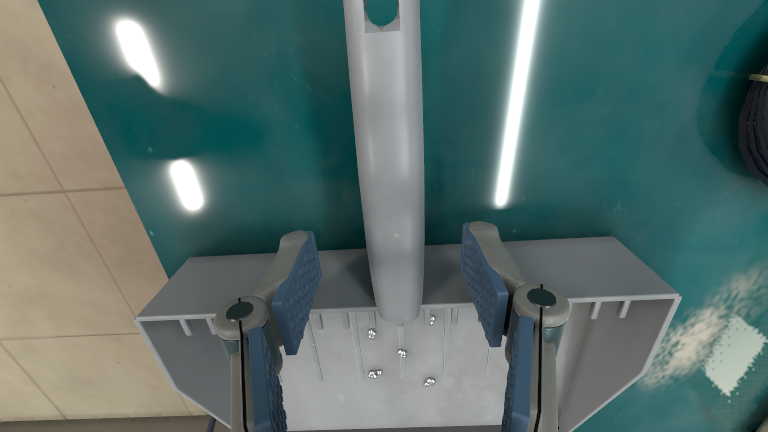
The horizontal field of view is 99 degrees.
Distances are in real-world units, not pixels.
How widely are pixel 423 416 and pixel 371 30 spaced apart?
269 millimetres

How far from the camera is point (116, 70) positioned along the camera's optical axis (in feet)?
0.479

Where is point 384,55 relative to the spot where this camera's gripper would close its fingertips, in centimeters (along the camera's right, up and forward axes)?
(-0.2, 6.3, -4.7)

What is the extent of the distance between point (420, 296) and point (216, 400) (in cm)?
16.3

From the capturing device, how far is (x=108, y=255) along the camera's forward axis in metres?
1.110

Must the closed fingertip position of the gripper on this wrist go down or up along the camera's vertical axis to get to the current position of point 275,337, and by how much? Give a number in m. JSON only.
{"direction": "down", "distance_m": 0.019}

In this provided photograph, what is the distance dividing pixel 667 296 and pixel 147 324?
235 mm

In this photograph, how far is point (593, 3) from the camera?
133mm

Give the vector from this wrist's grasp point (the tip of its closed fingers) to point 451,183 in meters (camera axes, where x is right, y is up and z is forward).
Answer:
(0.032, 0.037, 0.035)

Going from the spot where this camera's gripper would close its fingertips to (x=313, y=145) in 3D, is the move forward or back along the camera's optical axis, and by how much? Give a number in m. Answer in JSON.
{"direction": "forward", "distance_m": 0.026}

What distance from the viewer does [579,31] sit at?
0.138 metres

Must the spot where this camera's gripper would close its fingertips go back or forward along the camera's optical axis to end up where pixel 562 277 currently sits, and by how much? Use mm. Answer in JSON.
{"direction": "forward", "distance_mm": 21}

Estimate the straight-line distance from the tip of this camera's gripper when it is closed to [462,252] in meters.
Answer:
0.032

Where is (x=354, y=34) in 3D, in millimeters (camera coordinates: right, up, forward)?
(-8, 48, 87)

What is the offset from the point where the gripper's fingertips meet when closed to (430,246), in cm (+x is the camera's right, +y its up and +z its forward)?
(2.4, 0.3, 5.1)

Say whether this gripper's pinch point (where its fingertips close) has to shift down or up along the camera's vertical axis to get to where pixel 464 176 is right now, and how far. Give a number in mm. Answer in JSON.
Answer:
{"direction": "up", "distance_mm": 40}

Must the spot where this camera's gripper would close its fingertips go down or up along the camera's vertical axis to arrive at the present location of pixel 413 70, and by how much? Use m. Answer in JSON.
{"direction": "up", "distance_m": 0.060}

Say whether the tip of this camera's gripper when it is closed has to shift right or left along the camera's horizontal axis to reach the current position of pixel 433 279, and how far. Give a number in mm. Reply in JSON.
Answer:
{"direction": "right", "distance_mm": 22}

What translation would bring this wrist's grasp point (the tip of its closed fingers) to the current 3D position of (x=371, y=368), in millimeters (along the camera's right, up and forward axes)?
(-11, -87, 98)

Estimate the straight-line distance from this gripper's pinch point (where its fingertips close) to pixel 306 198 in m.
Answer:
0.066
